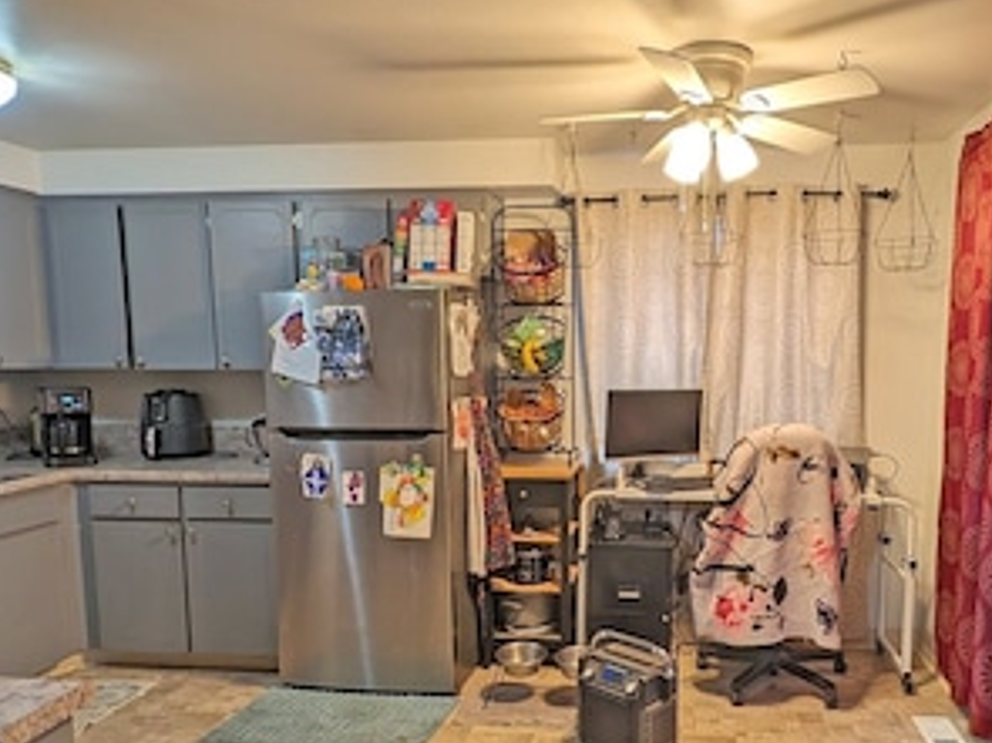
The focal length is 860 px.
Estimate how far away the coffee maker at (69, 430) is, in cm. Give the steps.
Endpoints: (66, 387), (66, 465)
Physical size: about 36.6 cm
Apparent size = 465 - 387 = 78 px
Distance = focal length * physical size / apparent size = 860 * 36.6 / 78 = 403.5 cm
